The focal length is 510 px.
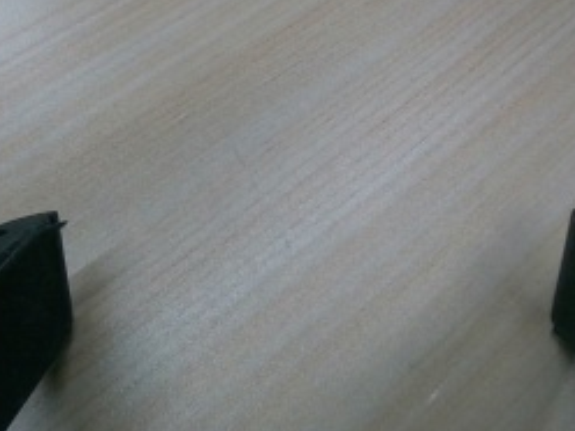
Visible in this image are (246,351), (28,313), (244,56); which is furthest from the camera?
(244,56)

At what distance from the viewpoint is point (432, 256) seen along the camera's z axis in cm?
12.6

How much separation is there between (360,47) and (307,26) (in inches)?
0.70

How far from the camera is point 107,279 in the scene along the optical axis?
0.120m

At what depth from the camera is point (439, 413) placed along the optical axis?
113mm

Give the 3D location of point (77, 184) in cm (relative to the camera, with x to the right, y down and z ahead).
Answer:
(-5.4, -0.8, 12.8)

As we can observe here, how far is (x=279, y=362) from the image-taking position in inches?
4.53

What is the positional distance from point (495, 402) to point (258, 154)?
0.267 ft

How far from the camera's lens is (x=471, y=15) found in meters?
0.158

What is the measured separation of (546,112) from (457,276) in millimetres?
58

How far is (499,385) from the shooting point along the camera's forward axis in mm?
116

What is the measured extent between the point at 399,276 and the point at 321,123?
4.7 centimetres

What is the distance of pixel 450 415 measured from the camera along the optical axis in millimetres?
113

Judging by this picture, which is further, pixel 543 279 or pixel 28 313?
pixel 543 279

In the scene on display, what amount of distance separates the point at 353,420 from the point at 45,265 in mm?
72

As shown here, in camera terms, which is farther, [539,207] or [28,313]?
[539,207]

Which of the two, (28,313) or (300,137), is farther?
(300,137)

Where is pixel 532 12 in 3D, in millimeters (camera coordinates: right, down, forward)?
(78, -65, 160)

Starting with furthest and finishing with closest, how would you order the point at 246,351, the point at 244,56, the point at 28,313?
the point at 244,56 → the point at 246,351 → the point at 28,313

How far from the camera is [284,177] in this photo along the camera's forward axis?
0.132 meters

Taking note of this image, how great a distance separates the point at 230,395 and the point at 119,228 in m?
0.049

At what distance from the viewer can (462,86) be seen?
0.481 feet

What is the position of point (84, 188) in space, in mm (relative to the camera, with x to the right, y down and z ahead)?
(-53, -7, 128)
